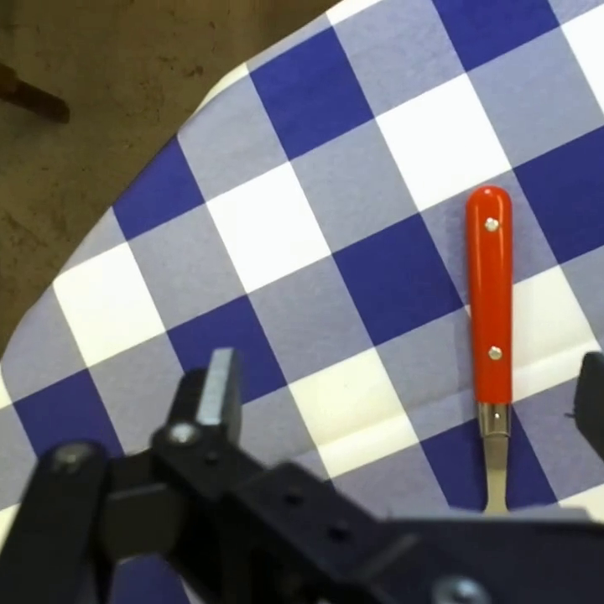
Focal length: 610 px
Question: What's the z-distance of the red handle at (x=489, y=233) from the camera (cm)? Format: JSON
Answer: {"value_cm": 24.0}

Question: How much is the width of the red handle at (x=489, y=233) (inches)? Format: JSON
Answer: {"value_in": 0.6}

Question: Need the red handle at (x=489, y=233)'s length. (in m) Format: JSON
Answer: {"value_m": 0.086}

